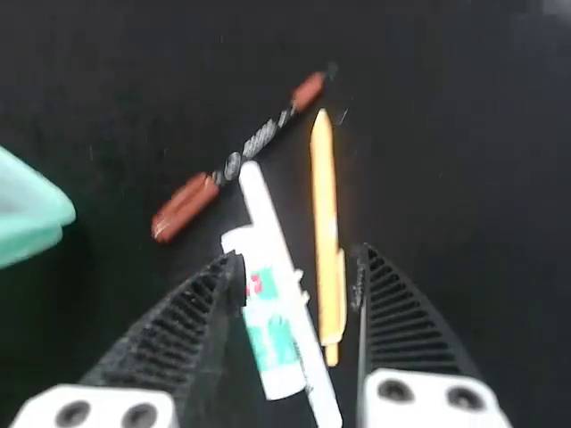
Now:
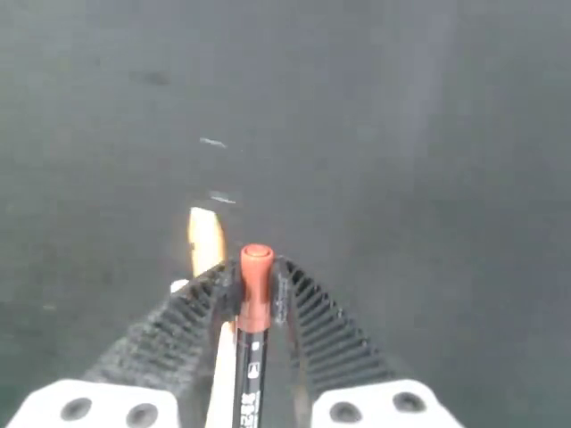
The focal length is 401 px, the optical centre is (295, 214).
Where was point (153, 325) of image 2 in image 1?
on the gripper
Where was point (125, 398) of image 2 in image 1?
on the gripper
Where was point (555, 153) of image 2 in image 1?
out of view
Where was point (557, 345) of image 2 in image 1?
out of view
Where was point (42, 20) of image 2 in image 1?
out of view
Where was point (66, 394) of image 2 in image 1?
on the gripper
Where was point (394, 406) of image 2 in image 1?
on the gripper
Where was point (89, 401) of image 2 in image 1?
on the gripper
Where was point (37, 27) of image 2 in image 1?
out of view
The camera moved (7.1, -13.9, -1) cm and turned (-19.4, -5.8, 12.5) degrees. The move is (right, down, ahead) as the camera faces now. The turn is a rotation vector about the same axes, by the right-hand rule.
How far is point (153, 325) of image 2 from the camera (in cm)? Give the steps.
Same point in image 1: it moves with the camera, so can't triangulate
Depth by eye ~ 9.5 cm
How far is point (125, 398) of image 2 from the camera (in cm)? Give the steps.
Same point in image 1: it moves with the camera, so can't triangulate
Depth by eye ~ 7.4 cm
